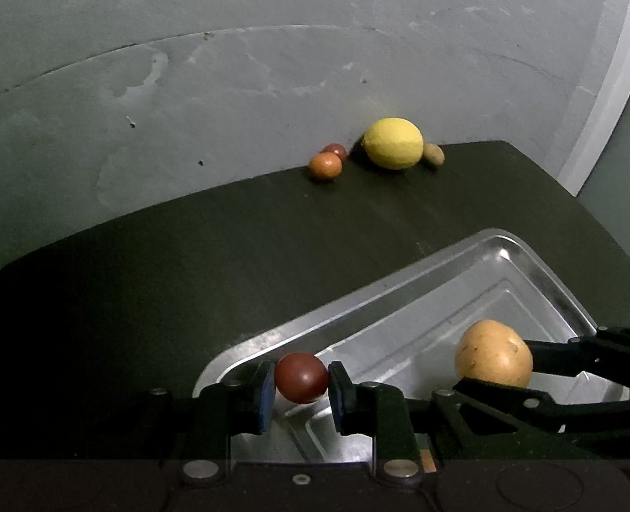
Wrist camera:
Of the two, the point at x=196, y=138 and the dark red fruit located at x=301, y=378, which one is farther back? the point at x=196, y=138
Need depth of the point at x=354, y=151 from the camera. about 33.4 centimetres
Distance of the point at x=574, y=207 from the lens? about 36.4 centimetres
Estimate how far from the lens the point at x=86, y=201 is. about 23.1 centimetres
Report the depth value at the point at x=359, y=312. about 19.4 centimetres
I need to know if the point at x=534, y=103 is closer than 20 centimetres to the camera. nope
